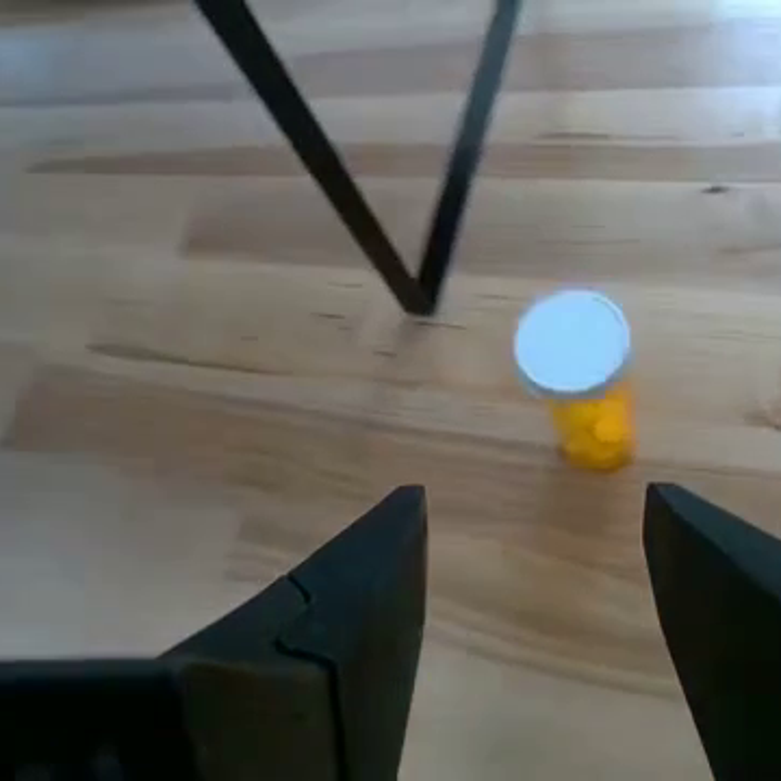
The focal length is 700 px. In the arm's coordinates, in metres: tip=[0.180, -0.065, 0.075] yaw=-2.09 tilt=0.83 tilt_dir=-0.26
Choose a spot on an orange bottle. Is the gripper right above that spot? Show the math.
Orange bottle: pixel (580, 387)
Where the gripper would land: (616, 602)
Offset right in the image ≈ 0.002 m
Offset up in the image ≈ 0.037 m
Image right, in the arm's axes = (cos(yaw), sin(yaw)) = (cos(-2.09), sin(-2.09)) = (-0.496, -0.868)
Image up, in the arm's axes = (-sin(yaw), cos(yaw)) = (0.868, -0.496)
Move = offset right × image right + offset up × image up = 0.002 × (-0.496, -0.868) + 0.037 × (0.868, -0.496) = (0.031, -0.020) m
Target = tip + move = (0.180, -0.065) + (0.031, -0.020) = (0.211, -0.085) m
Length of the move = √(0.031² + (-0.020)²) = 0.037 m
Lined up (within 0.02 m)? 0.037 ≥ 0.02, so no
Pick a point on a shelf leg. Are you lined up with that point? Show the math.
Shelf leg: pixel (424, 296)
Where the gripper would land: (616, 602)
Offset right in the image ≈ -0.056 m
Offset up in the image ≈ 0.102 m
Image right, in the arm's axes = (cos(yaw), sin(yaw)) = (cos(-2.09), sin(-2.09)) = (-0.496, -0.868)
Image up, in the arm's axes = (-sin(yaw), cos(yaw)) = (0.868, -0.496)
Move = offset right × image right + offset up × image up = -0.056 × (-0.496, -0.868) + 0.102 × (0.868, -0.496) = (0.116, -0.002) m
Target = tip + move = (0.180, -0.065) + (0.116, -0.002) = (0.296, -0.067) m
Length of the move = √(0.116² + (-0.002)²) = 0.116 m
Lined up (within 0.02 m)? 0.116 ≥ 0.02, so no
